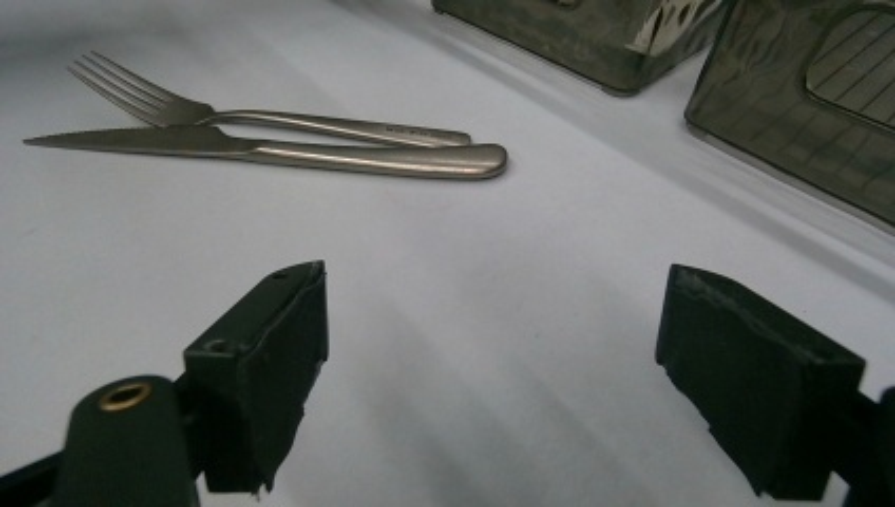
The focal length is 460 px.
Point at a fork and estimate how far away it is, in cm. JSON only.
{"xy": [165, 110], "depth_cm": 22.7}
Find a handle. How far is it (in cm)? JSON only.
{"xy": [454, 163], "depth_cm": 18.6}
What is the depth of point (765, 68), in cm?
16.1
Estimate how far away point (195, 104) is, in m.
0.231
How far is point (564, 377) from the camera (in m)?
0.131
